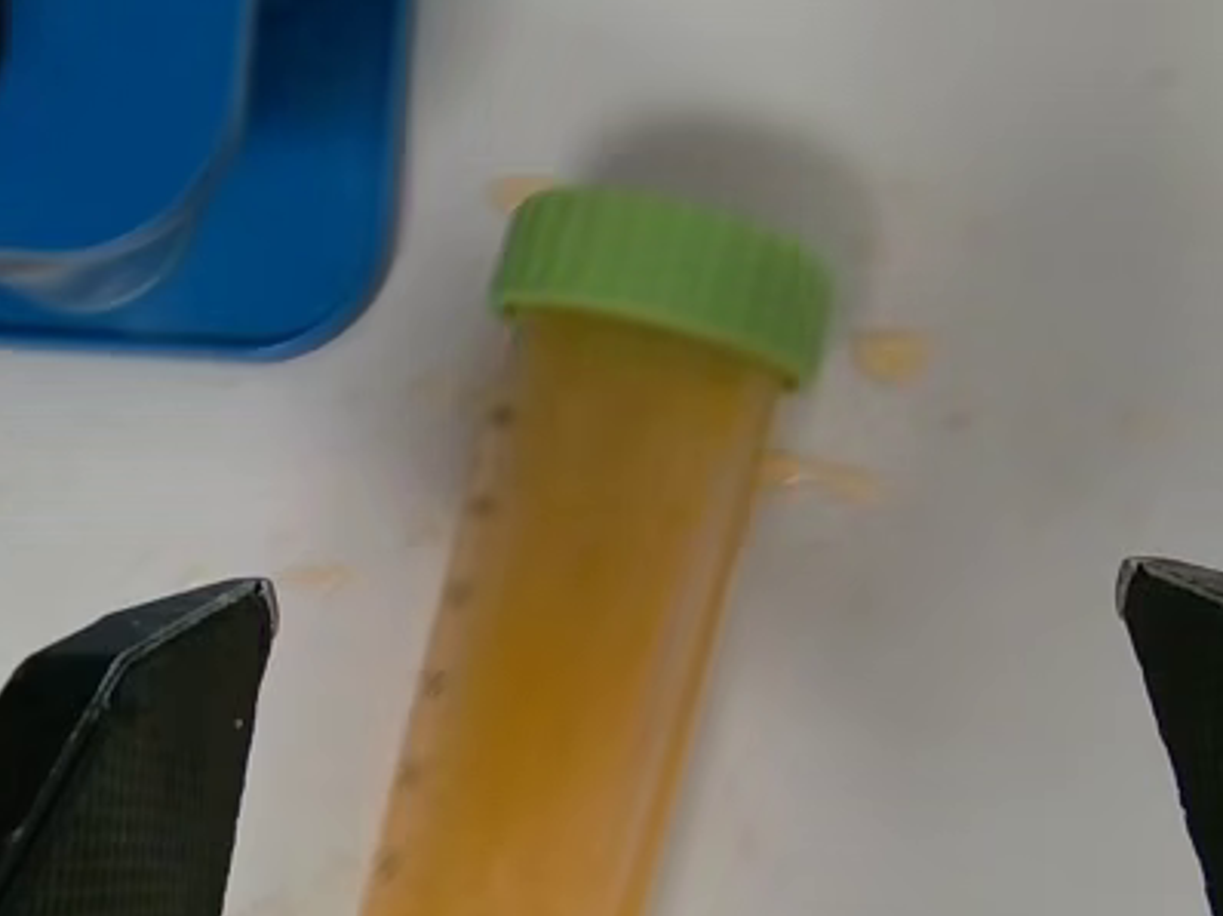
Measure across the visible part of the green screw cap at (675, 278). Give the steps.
Actual size ≈ 3.6 cm
Edge pixels: (504, 234), (831, 318)
Size in the image = √((831 − 504)² + (318 − 234)²) = 338 px
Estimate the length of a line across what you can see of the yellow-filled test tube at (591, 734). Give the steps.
Actual size ≈ 3.2 cm
Edge pixels: (419, 696), (686, 756)
Size in the image = √((686 − 419)² + (756 − 696)²) = 274 px
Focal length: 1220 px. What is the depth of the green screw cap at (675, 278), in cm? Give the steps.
Distance = focal length × actual size ÷ size in the image = 1220 × 3.6 ÷ 338 = 13.0 cm
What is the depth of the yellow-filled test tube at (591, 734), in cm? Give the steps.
Distance = focal length × actual size ÷ size in the image = 1220 × 3.2 ÷ 274 = 14.2 cm
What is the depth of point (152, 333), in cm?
14.9
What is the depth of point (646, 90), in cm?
15.3
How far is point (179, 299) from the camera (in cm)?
14.9
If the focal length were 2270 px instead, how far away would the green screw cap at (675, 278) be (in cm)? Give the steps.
Distance = focal length × actual size ÷ size in the image = 2270 × 3.6 ÷ 338 = 24.2 cm
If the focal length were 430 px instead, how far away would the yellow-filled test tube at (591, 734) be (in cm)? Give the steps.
Distance = focal length × actual size ÷ size in the image = 430 × 3.2 ÷ 274 = 5.0 cm
